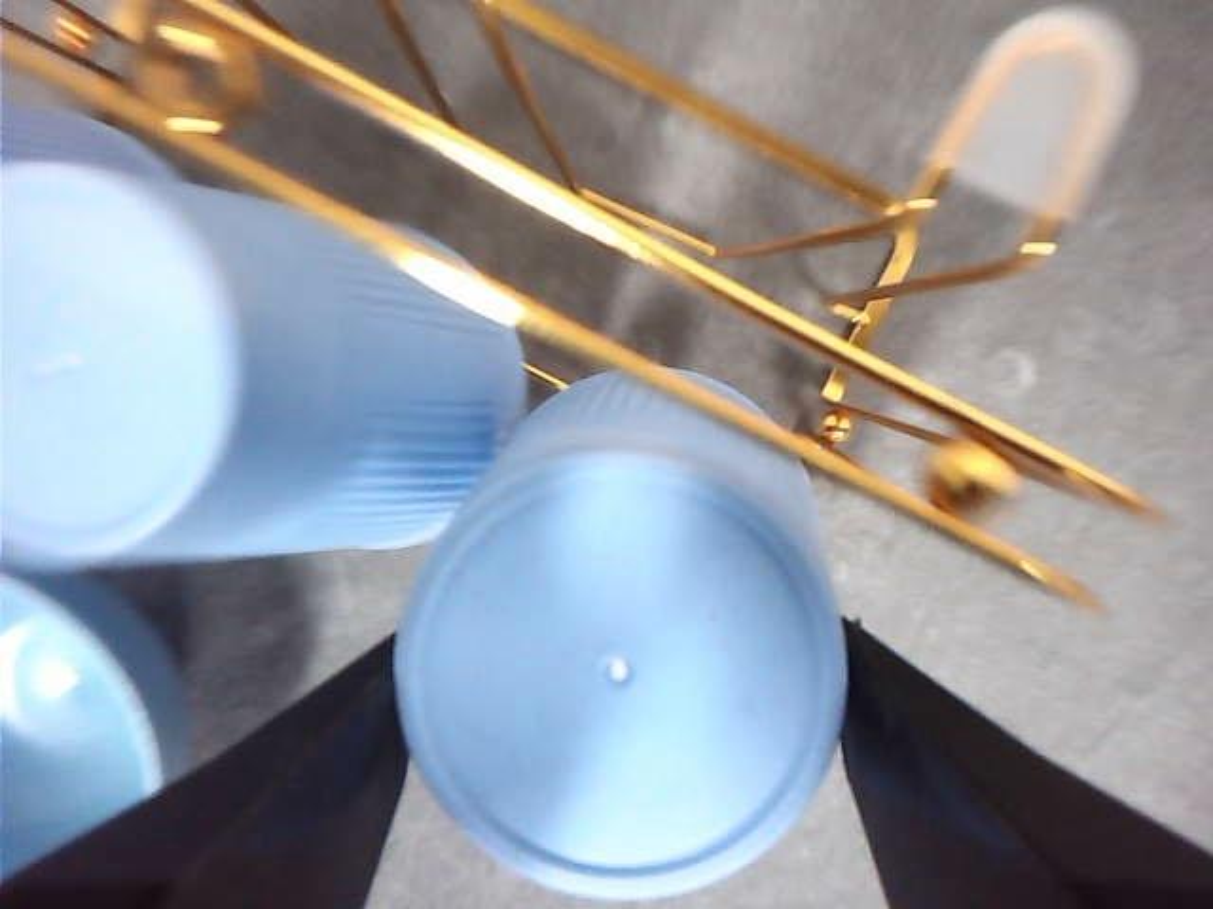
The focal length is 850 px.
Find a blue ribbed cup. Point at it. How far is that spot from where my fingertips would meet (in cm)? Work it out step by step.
Where the fingertips would meet: pixel (628, 656), depth ≈ 12.3 cm
Blue ribbed cup: pixel (620, 661), depth ≈ 10.2 cm
Ahead = object depth − fingertip depth = 10.2 − 12.3 = -2.1 cm
Right of the fingertips ≈ -0.1 cm
Down from the fingertips ≈ -0.5 cm
Straight-line distance = √(ahead² + right² + down²) = √((-2.1)² + (-0.1)² + (-0.5)²) = 2.2 cm
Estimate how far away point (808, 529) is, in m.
0.11
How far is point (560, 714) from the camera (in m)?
0.10
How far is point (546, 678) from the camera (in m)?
0.10
